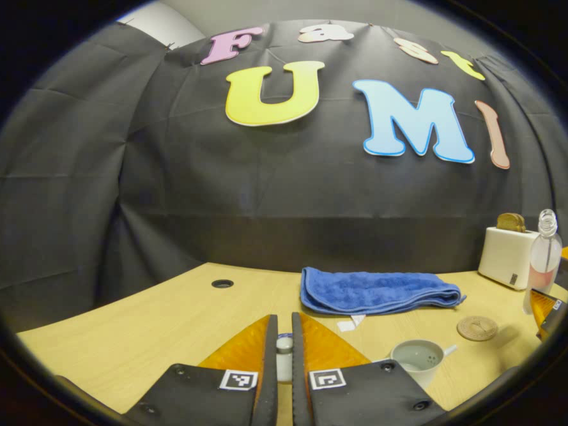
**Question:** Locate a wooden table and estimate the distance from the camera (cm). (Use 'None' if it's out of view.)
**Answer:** (x=149, y=327), 23.2 centimetres

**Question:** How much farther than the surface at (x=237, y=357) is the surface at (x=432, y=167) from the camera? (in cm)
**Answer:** 40.8 centimetres

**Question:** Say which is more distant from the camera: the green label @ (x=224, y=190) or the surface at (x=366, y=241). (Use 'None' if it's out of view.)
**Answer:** None

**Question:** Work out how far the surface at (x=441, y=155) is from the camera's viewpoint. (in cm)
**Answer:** 45.9 centimetres

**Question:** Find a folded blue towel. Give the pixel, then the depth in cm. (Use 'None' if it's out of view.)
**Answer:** (x=378, y=290), 37.9 centimetres

